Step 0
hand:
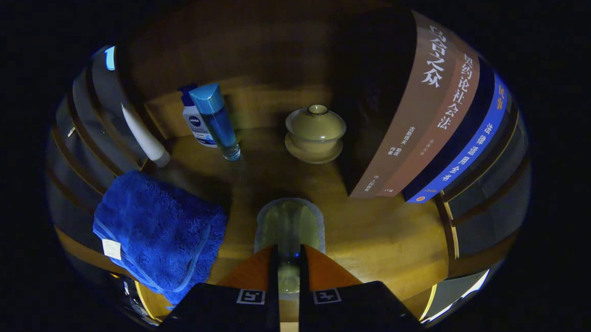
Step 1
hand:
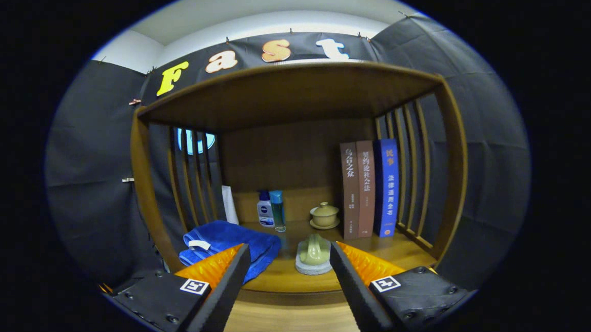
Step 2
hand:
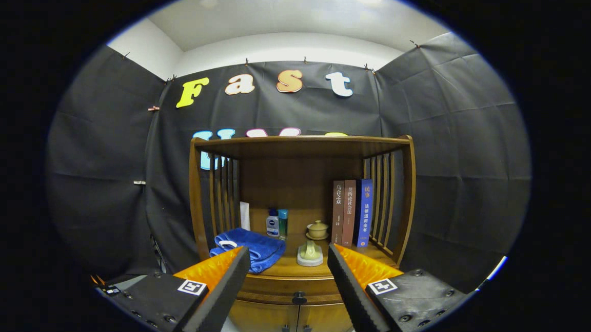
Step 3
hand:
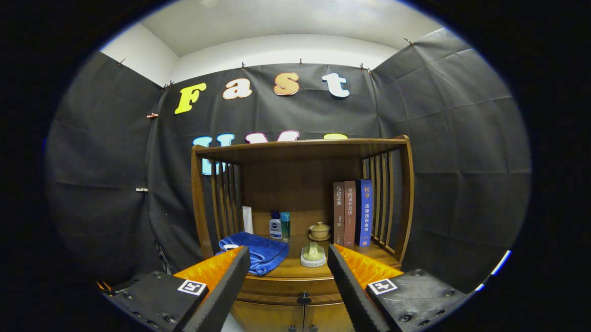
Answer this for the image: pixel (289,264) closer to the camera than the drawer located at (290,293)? no
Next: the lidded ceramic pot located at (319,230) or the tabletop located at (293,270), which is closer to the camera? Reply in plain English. The nearer to the camera, of the lidded ceramic pot located at (319,230) and the tabletop located at (293,270), is the tabletop.
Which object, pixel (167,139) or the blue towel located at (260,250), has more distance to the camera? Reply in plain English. Between pixel (167,139) and the blue towel located at (260,250), the object deeper in the scene is pixel (167,139).
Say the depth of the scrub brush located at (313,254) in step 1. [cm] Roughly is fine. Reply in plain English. The scrub brush located at (313,254) in step 1 is at a depth of 26 cm.
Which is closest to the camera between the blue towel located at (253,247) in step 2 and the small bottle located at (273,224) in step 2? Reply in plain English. Weighing the blue towel located at (253,247) in step 2 against the small bottle located at (273,224) in step 2 for camera distance, the nearer is the blue towel.
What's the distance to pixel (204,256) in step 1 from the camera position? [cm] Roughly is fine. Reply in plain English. The range from the camera to pixel (204,256) in step 1 is 24 cm.
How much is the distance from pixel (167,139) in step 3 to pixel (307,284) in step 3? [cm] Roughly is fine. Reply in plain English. The estimated distance from pixel (307,284) in step 3 to pixel (167,139) in step 3 is 141 cm.
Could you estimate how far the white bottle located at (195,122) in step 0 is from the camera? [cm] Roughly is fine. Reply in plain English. From the lens, the white bottle located at (195,122) in step 0 is about 22 cm away.
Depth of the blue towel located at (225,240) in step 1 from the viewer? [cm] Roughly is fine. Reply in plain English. The blue towel located at (225,240) in step 1 is at a depth of 30 cm.
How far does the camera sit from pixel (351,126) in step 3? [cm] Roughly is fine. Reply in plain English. Pixel (351,126) in step 3 lies at roughly 117 cm from the camera.
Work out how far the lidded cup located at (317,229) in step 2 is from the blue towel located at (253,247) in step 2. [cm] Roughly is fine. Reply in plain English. The blue towel located at (253,247) in step 2 lies at a distance from the lidded cup located at (317,229) in step 2 of about 26 cm.
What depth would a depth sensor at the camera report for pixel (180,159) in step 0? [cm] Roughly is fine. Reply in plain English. In camera coordinates, pixel (180,159) in step 0 has a depth of 26 cm.
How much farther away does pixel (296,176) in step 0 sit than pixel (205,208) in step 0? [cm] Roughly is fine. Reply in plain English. Taking pixel (205,208) in step 0 as the reference, pixel (296,176) in step 0 is farther away by 9 cm.
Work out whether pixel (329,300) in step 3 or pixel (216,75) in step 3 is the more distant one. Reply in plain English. Between pixel (329,300) in step 3 and pixel (216,75) in step 3, the one lying at greater depth is pixel (216,75) in step 3.
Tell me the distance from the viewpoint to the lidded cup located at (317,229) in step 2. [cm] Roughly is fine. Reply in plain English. The distance from the camera to the lidded cup located at (317,229) in step 2 is 58 cm.
